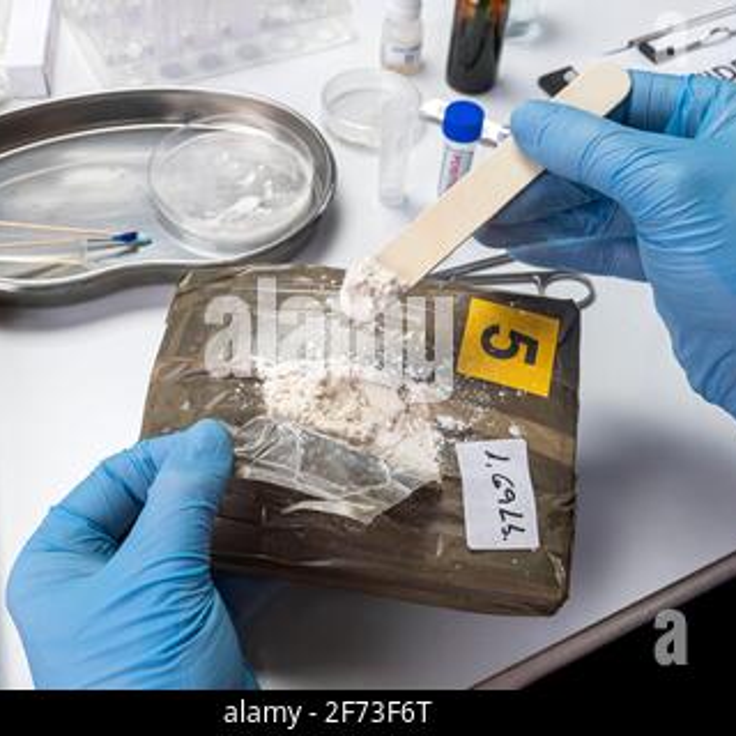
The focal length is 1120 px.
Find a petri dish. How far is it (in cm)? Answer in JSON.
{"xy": [231, 182], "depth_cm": 60.1}
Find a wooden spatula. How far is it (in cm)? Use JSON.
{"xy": [491, 187], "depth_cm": 49.7}
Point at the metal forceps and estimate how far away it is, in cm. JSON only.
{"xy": [518, 277], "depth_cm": 55.3}
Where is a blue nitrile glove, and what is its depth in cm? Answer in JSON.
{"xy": [132, 576], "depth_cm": 42.2}
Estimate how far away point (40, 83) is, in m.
0.636
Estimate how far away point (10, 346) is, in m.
0.535
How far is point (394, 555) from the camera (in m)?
0.435
